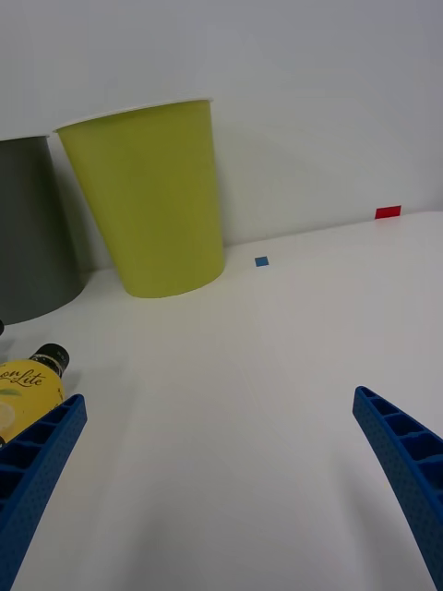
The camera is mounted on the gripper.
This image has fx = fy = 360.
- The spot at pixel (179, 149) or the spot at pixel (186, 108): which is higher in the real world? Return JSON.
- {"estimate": "spot at pixel (186, 108)"}
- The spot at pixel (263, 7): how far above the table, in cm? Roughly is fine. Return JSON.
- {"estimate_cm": 34}
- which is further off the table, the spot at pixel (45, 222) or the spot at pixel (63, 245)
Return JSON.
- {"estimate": "spot at pixel (45, 222)"}
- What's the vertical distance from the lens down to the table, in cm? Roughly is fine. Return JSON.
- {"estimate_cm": 20}
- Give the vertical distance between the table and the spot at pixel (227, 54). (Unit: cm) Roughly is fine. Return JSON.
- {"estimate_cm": 29}
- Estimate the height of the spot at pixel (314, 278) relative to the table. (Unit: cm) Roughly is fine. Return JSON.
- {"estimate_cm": 0}
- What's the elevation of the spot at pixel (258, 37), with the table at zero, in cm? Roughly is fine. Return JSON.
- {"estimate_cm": 30}
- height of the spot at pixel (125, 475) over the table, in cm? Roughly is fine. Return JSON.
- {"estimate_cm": 0}
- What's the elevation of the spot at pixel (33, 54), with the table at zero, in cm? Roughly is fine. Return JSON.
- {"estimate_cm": 34}
